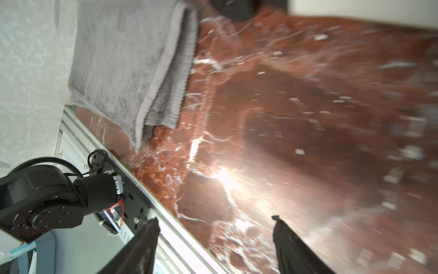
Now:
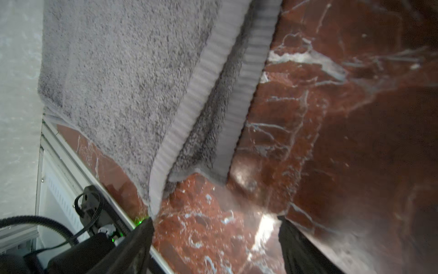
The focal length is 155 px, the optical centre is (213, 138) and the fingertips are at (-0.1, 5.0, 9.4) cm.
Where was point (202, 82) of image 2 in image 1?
[161, 72]
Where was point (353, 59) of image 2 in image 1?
[223, 60]
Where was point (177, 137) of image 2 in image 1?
[149, 99]
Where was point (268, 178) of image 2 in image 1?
[195, 121]
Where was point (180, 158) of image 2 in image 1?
[151, 110]
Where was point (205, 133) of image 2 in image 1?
[165, 100]
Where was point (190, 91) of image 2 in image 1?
[155, 76]
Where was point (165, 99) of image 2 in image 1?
[144, 80]
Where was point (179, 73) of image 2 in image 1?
[150, 68]
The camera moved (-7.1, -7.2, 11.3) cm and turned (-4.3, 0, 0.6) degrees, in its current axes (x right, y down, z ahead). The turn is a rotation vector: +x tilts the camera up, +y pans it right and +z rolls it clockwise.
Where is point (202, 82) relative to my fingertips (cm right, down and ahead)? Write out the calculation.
Same point in image 1: (161, 72)
Lens distortion: small
Corrected for the turn = (161, 72) rotated by (4.3, 0, -0.6) degrees = (158, 58)
Parallax in x = 158 − 202 = -44 px
Pixels from centre = 158 − 213 = -55 px
Depth = (focal length × move right − pixels from centre × move ahead) ÷ parallax = (155 × (-7.1) − (-55) × 11.3) ÷ (-44) = (-1100.5 − (-621.5)) ÷ (-44) = -479 ÷ (-44) = 10.9 cm
Right of the camera ≈ -0.8 cm
Down from the camera ≈ -3.7 cm
Offset = (right, down, depth) − fingertips = (-0.8, -3.7, 10.9) − (-0.1, 5.0, 9.4) = (-0.7, -8.7, 1.5) cm
Between the fingers? no
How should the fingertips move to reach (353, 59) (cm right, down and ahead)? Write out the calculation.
Same point in image 1: (223, 60)
Lens distortion: small
Corrected for the turn = (223, 60) rotated by (4.3, 0, -0.6) degrees = (223, 45)
Parallax in x = 223 − 353 = -130 px
Pixels from centre = 223 − 213 = 10 px
Depth = (focal length × move right − pixels from centre × move ahead) ÷ parallax = (155 × (-7.1) − 10 × 11.3) ÷ (-130) = (-1100.5 − 113) ÷ (-130) = -1213.5 ÷ (-130) = 9.3 cm
Right of the camera ≈ 8.4 cm
Down from the camera ≈ -4.5 cm
Offset = (right, down, depth) − fingertips = (8.4, -4.5, 9.3) − (-0.1, 5.0, 9.4) = (8.5, -9.5, -0.1) cm
Between the fingers? no
